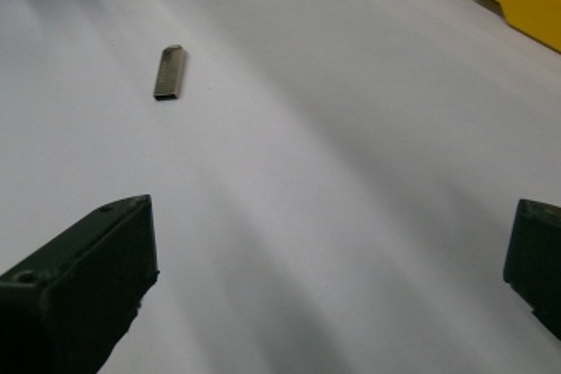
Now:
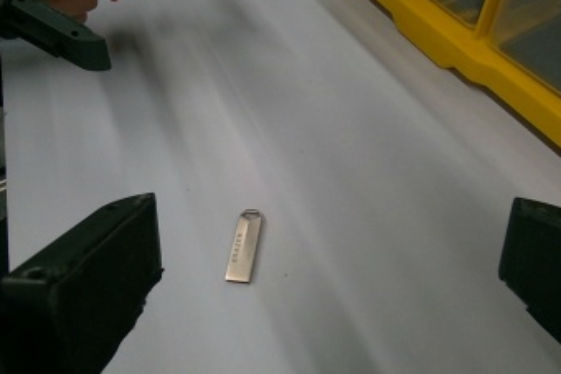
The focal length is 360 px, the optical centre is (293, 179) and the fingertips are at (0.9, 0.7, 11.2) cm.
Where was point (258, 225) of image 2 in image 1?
[180, 56]
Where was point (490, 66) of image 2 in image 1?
out of view
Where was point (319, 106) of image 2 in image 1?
out of view
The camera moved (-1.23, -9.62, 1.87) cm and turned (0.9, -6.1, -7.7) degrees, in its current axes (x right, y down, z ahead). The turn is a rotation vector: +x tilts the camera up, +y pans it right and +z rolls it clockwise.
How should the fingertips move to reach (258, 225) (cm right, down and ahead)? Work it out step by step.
Match in image 1: (180, 56)
Lens distortion: small
Corrected for the turn = (180, 56) rotated by (-0.9, 6.1, 7.7) degrees = (238, 54)
Parallax in y = 54 − 225 = -171 px
Pixels from centre = 54 − 179 = -125 px
Depth = (focal length × move down − pixels from centre × move ahead) / parallax = (360 × (-9.62) − (-125) × 1.87) / (-171) = (-3463.2 − (-233.75)) / (-171) = -3229.45 / (-171) = 18.9 cm
Right of the camera = (x − centre x) × depth / focal length = (258 − 293) × 18.9 / 360 = -1.8 cm
Down from the camera = (y − centre y) × depth / focal length = (225 − 179) × 18.9 / 360 = 2.4 cm
From the fingertips = (right, down, depth) − fingertips = (-1.8, 2.4, 18.9) − (0.9, 0.7, 11.2) = (-2.7, 1.7, 7.7) cm
Would the fingertips close on that exact spot? no
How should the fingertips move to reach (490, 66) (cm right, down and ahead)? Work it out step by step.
Match in image 1: out of view, so can't triangulate
Depth by eye ≈ 19.4 cm
Right of the camera ≈ 10.8 cm
Down from the camera ≈ -6.1 cm
From the fingertips = (right, down, depth) − fingertips = (10.8, -6.1, 19.4) − (0.9, 0.7, 11.2) = (9.9, -6.8, 8.2) cm
Would the fingertips close on that exact spot? no
